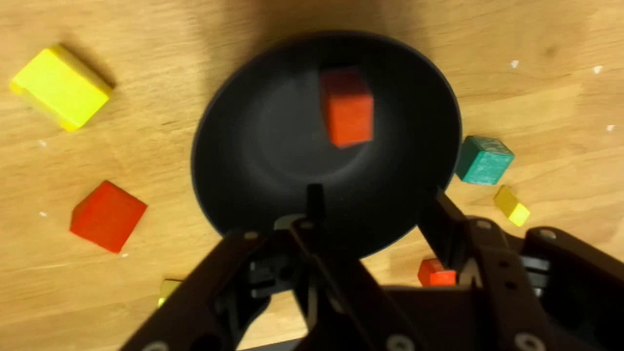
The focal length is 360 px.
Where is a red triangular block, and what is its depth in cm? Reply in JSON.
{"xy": [107, 216], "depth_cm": 28.2}
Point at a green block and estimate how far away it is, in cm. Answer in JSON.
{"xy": [485, 161], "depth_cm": 29.3}
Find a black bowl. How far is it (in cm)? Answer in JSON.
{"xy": [287, 131], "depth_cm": 27.9}
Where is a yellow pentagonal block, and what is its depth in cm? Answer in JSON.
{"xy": [61, 87], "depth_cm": 20.8}
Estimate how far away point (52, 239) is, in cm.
31.9
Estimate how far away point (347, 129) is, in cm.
22.5
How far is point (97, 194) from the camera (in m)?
0.281
